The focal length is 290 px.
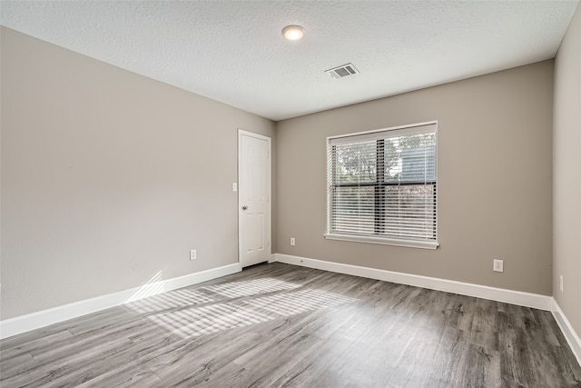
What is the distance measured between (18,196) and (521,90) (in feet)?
15.9

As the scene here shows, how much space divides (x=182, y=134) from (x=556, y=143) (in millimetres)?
3993

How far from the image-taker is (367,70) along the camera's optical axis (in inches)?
122

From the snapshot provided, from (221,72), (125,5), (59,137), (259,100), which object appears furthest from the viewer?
(259,100)

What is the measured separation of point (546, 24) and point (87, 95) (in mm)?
4076

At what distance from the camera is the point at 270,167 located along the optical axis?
5.00 meters

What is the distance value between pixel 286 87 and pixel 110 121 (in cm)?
200

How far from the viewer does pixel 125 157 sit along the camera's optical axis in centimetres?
310

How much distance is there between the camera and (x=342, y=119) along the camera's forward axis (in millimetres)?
4332

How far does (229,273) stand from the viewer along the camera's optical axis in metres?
4.22

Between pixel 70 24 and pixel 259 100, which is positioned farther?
pixel 259 100

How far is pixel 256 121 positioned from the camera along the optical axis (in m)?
4.73

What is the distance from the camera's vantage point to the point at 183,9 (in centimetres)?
211

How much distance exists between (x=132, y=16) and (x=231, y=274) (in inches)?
128

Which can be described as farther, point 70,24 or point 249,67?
point 249,67

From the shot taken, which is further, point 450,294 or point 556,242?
point 450,294

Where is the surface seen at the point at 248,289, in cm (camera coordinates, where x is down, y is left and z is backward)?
(118, 52, -355)

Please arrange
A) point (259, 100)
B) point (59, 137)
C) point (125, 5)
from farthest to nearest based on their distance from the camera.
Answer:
point (259, 100), point (59, 137), point (125, 5)

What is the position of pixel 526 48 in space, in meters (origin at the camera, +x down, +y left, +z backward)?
(-1.34, -2.17, -2.64)

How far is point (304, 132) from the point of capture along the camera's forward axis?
476 centimetres

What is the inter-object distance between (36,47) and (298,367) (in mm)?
3372

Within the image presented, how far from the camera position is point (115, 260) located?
3.00 meters

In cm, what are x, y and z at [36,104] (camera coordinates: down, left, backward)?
(-78, 221, -250)
